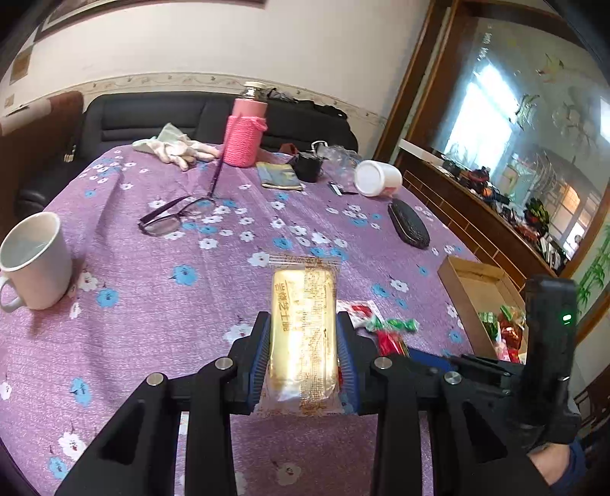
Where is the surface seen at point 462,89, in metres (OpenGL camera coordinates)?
(1.114, 1.171, -1.039)

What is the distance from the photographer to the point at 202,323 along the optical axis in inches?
7.31

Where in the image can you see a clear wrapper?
(304, 328)

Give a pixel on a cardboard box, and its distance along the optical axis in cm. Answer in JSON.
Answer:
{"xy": [473, 290], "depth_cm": 35.1}

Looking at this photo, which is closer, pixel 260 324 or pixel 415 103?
pixel 260 324

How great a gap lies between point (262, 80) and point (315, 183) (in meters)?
1.276

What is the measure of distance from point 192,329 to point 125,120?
1.447 meters

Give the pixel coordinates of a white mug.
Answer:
(34,263)

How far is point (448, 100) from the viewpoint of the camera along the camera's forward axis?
43.46 inches

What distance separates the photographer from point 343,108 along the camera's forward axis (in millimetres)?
1513

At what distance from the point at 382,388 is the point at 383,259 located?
29.3cm

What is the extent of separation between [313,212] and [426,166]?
113.8 centimetres

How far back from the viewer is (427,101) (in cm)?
111.5

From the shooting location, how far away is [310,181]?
50.8 cm

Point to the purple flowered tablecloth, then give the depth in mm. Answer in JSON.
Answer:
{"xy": [153, 313], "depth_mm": 174}

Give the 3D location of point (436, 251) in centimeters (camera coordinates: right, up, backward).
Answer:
(27.4, 1.1, -42.7)

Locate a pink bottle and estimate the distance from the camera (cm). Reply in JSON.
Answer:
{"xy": [244, 133], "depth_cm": 42.0}

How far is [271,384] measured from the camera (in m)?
0.097

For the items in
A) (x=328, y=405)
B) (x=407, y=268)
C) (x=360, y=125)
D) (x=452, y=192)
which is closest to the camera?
(x=328, y=405)

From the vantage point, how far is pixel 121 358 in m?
0.131

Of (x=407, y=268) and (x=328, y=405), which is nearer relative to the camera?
(x=328, y=405)

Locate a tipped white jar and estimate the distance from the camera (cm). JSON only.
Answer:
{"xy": [377, 177], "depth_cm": 49.3}

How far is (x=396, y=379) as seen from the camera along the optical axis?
0.068m
